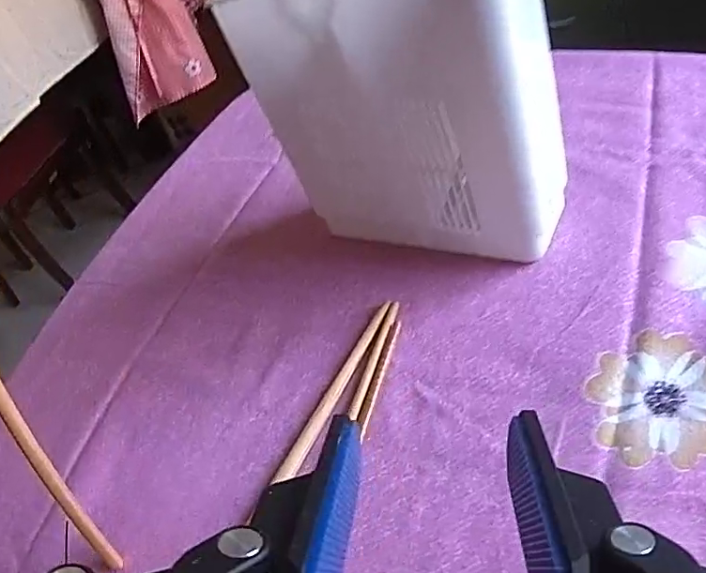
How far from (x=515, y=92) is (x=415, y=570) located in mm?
186

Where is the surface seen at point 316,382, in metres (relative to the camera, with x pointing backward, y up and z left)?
(-0.274, -0.046, 0.018)

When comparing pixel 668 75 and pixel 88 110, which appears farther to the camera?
pixel 88 110

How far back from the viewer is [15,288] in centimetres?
204.3

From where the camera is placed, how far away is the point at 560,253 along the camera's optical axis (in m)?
0.274

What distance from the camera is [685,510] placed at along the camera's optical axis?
0.171m

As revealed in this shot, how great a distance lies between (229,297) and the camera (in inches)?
13.42

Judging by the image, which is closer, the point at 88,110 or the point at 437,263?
the point at 437,263

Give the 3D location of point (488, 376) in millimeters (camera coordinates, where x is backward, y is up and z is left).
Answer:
(-243, -39, -58)

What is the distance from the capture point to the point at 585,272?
0.261 meters

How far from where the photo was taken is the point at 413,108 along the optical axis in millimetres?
232

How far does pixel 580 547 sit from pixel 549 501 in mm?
13

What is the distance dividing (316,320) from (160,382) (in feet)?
0.325

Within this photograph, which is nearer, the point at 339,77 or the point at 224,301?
the point at 339,77

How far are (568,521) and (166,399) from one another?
0.852 feet

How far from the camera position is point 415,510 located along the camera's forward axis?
0.213m

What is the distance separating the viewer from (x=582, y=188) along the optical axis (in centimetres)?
30.0

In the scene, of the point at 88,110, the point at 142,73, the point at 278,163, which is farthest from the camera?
the point at 88,110

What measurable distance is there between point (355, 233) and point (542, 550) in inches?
10.24

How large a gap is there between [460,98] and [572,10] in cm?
166.1

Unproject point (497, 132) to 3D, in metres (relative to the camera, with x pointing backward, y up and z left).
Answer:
(-0.221, 0.062, -0.057)

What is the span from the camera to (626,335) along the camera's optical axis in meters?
0.229

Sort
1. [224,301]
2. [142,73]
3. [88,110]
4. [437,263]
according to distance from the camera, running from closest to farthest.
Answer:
[437,263] → [224,301] → [142,73] → [88,110]
